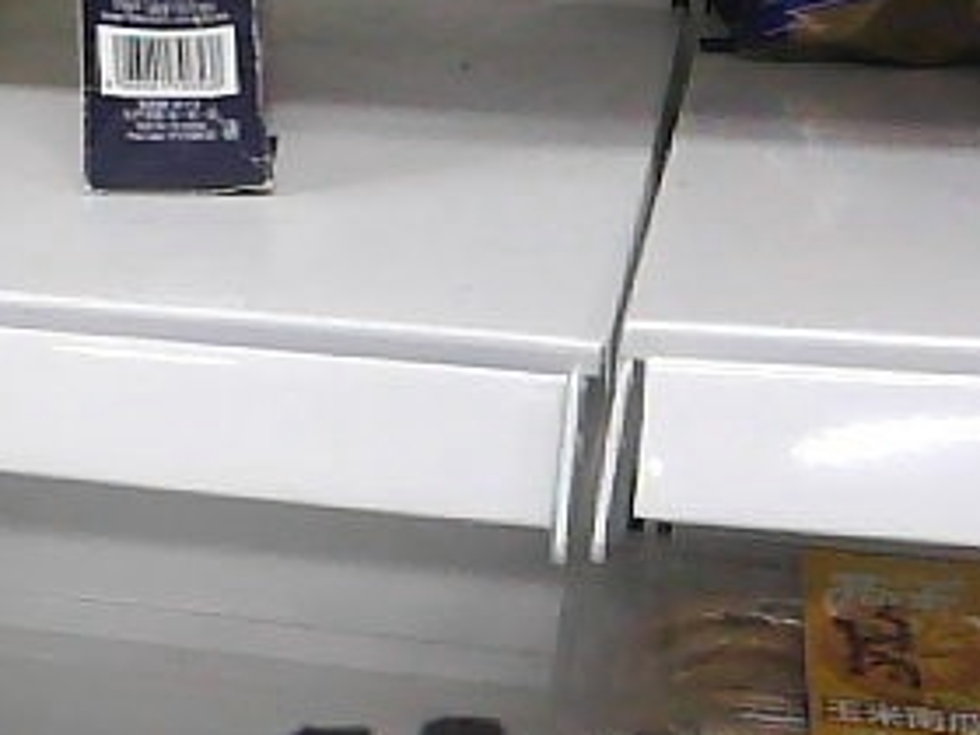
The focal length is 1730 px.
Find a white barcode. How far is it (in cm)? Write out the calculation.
Pixel: (145, 64)
Opposite edges: (99, 61), (236, 61)
Apparent size = 236 - 99 = 137 px
Real size ≈ 3.1 cm
Depth = focal length * real size / apparent size = 1730 * 3.1 / 137 = 39.1 cm
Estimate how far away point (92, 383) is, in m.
0.332
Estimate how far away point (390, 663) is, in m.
0.765
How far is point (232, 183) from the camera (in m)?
0.402
